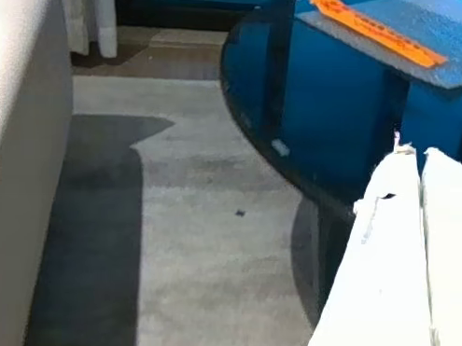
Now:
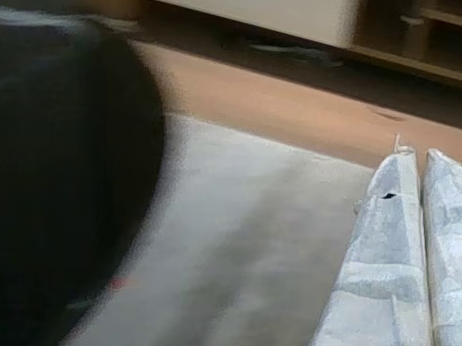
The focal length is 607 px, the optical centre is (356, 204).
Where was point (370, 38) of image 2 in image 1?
out of view
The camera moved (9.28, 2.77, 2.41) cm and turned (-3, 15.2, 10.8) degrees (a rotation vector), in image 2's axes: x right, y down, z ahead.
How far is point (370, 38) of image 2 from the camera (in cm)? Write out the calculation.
Same point in image 1: out of view, so can't triangulate
Estimated depth: about 161.9 cm
